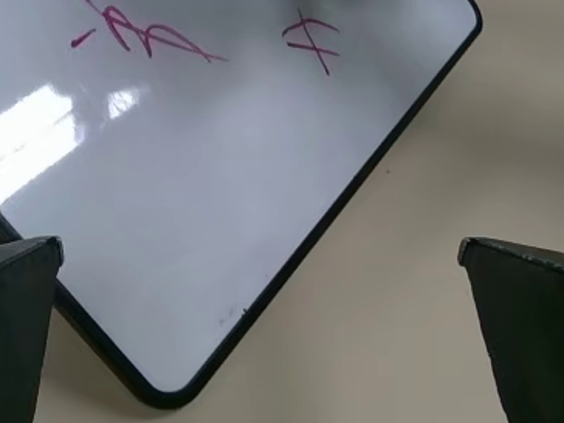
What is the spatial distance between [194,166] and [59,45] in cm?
5.8

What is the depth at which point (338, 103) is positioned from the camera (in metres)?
0.26

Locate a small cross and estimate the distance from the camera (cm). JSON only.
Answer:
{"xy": [310, 42], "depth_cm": 25.7}

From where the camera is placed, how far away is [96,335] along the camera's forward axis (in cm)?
16.7

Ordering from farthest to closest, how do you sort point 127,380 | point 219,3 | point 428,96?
1. point 428,96
2. point 219,3
3. point 127,380

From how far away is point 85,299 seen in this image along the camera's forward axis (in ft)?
0.55

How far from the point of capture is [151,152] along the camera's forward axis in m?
0.20

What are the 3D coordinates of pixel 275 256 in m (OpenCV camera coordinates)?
(-0.003, 0.016, 0.217)

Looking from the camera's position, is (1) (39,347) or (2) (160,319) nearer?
(1) (39,347)

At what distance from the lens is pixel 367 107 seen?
0.887 feet

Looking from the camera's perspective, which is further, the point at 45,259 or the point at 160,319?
the point at 160,319

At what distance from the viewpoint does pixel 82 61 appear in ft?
0.61

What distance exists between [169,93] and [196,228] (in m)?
0.05

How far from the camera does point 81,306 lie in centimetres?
16.6

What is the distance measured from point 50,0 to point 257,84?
0.270 feet

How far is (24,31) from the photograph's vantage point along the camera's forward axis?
17.7cm

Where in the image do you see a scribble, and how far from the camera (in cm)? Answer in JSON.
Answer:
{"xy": [134, 31], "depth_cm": 20.3}

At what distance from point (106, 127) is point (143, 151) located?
1.4 centimetres

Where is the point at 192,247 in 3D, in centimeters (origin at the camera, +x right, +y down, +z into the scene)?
(-2.9, 1.2, 19.7)
